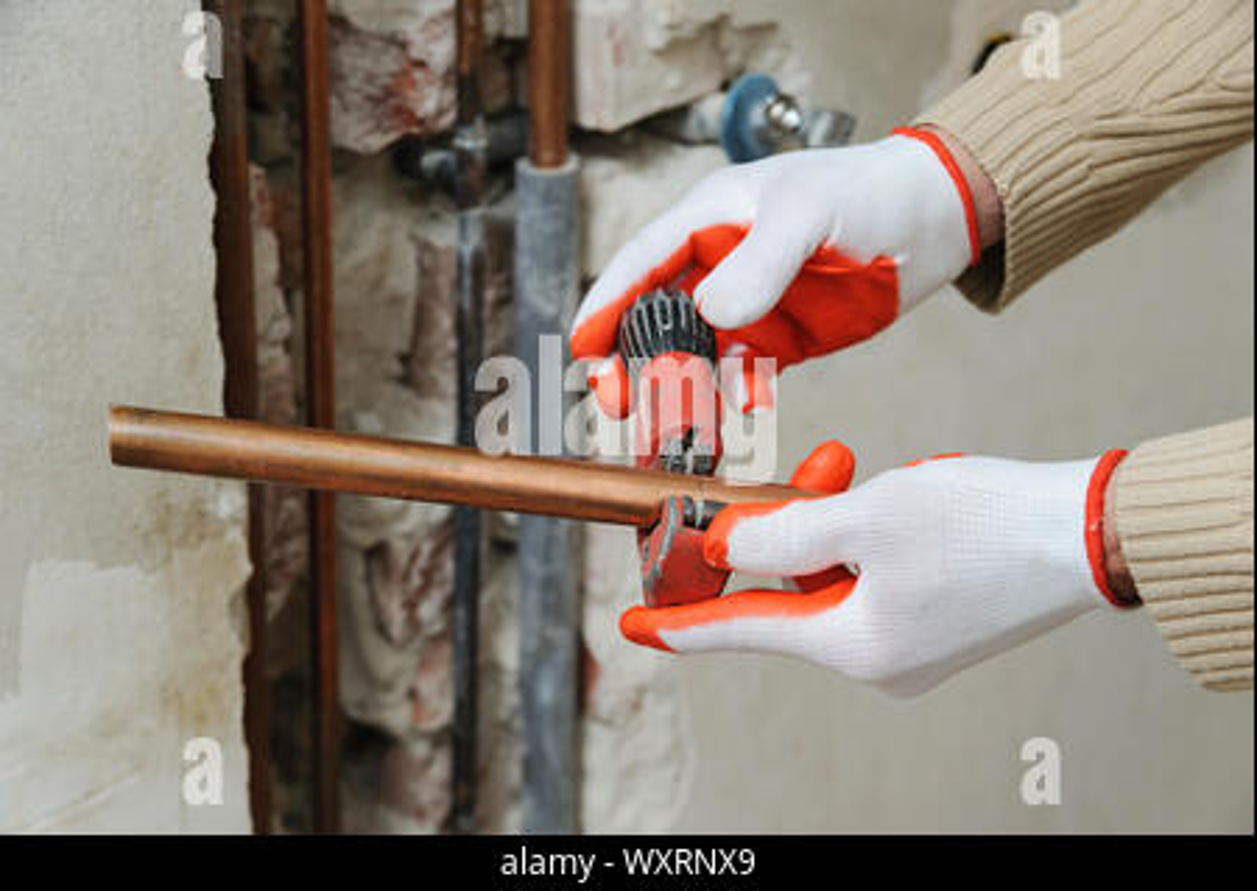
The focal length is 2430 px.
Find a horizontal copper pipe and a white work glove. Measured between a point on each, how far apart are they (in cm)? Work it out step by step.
Horizontal copper pipe: at (412, 467), depth ≈ 96.2 cm
White work glove: at (906, 571), depth ≈ 96.1 cm
Gap in the image plane ≈ 20.0 cm
Depth gap = 96.2 − 96.1 = 0.1 cm
Distance = √(gap in the image plane² + depth gap²) = √(20.0² + 0.1²) = 20.0 cm
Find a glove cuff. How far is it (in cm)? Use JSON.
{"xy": [1099, 526], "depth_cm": 93.9}
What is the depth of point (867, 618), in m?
0.977
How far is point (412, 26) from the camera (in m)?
1.163
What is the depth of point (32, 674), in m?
1.039
